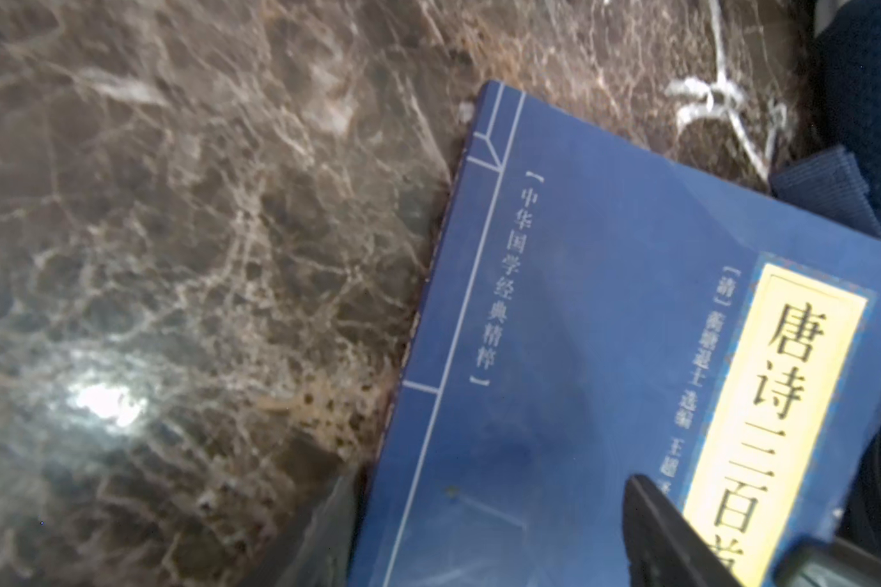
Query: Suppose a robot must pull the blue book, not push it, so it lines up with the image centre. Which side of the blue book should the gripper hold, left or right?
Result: left
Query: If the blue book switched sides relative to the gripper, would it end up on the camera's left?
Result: yes
